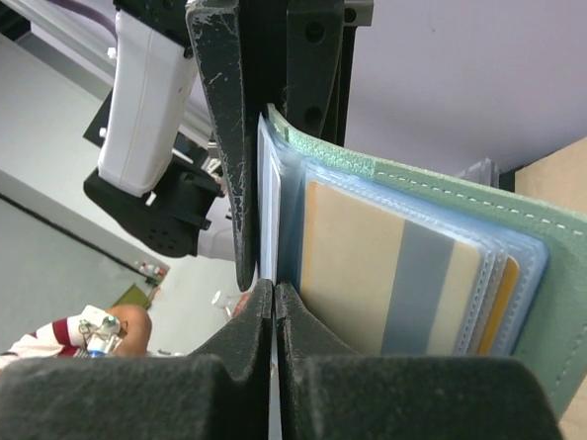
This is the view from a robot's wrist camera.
teleop check: sideways distance from claw to the card holder near (508, 227) in inches?
Answer: 2.2 right
